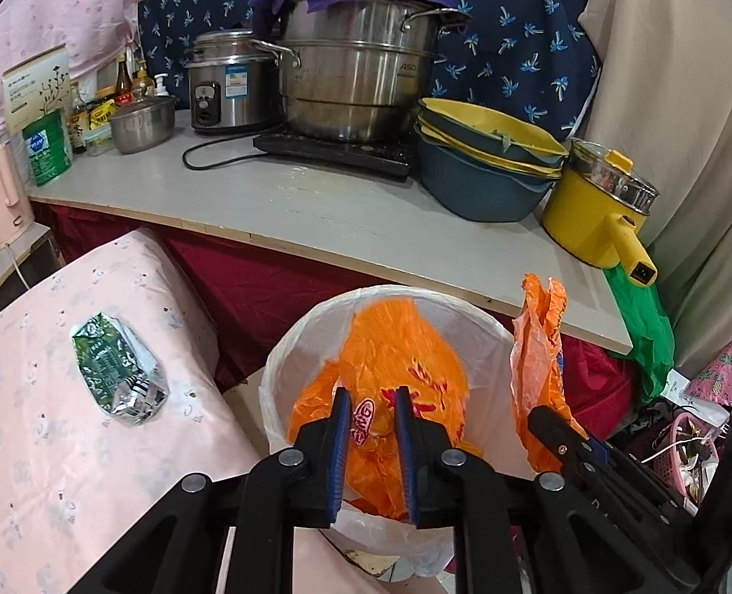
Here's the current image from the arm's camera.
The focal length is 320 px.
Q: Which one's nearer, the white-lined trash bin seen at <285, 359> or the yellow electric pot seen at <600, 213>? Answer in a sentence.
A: Comparing the white-lined trash bin seen at <285, 359> with the yellow electric pot seen at <600, 213>, the nearer to the camera is the white-lined trash bin.
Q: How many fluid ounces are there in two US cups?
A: 16 fluid ounces
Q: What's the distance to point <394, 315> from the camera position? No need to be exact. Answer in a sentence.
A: From where the picture was taken, point <394, 315> is about 163mm away.
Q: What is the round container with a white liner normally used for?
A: It is used for collecting rubbish.
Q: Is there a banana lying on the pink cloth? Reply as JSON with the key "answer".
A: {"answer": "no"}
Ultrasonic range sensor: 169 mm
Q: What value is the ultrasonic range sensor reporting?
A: 169 mm
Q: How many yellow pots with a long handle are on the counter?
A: Just one
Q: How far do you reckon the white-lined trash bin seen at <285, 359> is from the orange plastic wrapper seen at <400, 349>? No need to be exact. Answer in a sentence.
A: The Euclidean distance from the white-lined trash bin seen at <285, 359> to the orange plastic wrapper seen at <400, 349> measures 146mm.
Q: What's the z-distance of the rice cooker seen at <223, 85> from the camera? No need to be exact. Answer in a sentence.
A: In camera coordinates, the rice cooker seen at <223, 85> has a depth of 526mm.
